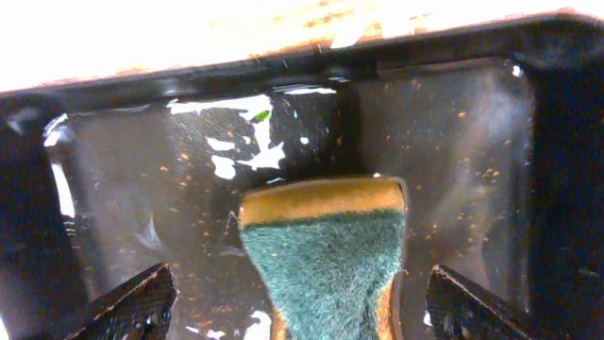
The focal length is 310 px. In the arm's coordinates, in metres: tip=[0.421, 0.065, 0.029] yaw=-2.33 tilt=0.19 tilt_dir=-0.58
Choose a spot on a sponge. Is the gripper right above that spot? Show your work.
Sponge: pixel (325, 255)
Where the gripper would land: (299, 267)
Error right in the image ≈ 0.009 m
Error up in the image ≈ 0.005 m
Image right, in the arm's axes = (cos(yaw), sin(yaw)) = (cos(-2.33), sin(-2.33)) = (-0.688, -0.725)
Image up, in the arm's axes = (-sin(yaw), cos(yaw)) = (0.725, -0.688)
Move = error right × image right + error up × image up = 0.009 × (-0.688, -0.725) + 0.005 × (0.725, -0.688) = (-0.003, -0.010) m
Target = tip + move = (0.421, 0.065) + (-0.003, -0.010) = (0.418, 0.055) m
Distance to move = √((-0.003)² + (-0.010)²) = 0.010 m
Lined up (within 0.02 m)? 0.010 < 0.02, so yes
